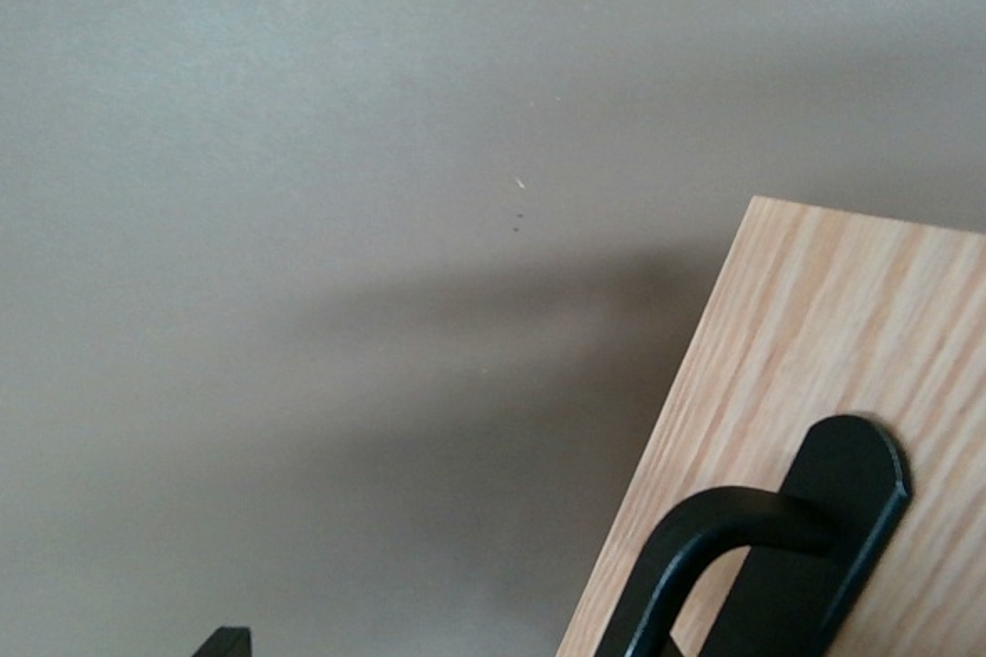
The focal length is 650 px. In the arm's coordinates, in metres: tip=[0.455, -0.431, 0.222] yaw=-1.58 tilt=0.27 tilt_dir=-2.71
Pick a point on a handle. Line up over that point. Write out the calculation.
Handle: at (700, 542)
Spot straight below the gripper: (414, 341)
Error right in the picture ≈ 0.051 m
Error up in the picture ≈ 0.036 m, ignoring height (the point only appears below the landing spot because of the viewpoint)
Picture right, in the arm's axes = (cos(yaw), sin(yaw)) = (cos(-1.58), sin(-1.58)) = (-0.009, -1.000)
Picture up, in the arm's axes = (-sin(yaw), cos(yaw)) = (1.000, -0.009)
Move = error right × picture right + error up × picture up = 0.051 × (-0.009, -1.000) + 0.036 × (1.000, -0.009) = (0.036, -0.051) m
New position = tip + move = (0.455, -0.431) + (0.036, -0.051) = (0.491, -0.482) m
Length of the move = √(0.036² + (-0.051)²) = 0.062 m
Lined up to begin with (within 0.02 m)? 0.062 ≥ 0.02, so no
